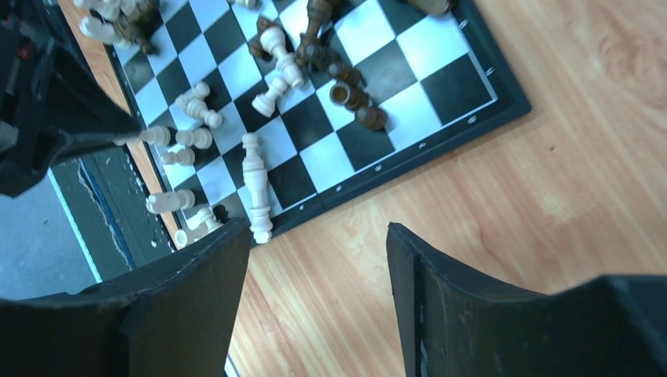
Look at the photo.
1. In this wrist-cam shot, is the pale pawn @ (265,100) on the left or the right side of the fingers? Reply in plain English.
To line up with the pale pawn @ (265,100), the gripper must shift left.
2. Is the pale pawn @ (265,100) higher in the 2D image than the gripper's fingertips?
Yes.
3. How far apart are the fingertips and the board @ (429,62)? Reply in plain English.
The board @ (429,62) lies roughly 12.7 centimeters from the fingertips.
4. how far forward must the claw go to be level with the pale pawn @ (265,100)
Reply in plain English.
Projected onto the approach axis, the distance from the fingertips to the pale pawn @ (265,100) comes to 11.6 centimeters.
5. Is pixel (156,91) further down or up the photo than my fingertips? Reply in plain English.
Pixel (156,91) is further up in the photo.
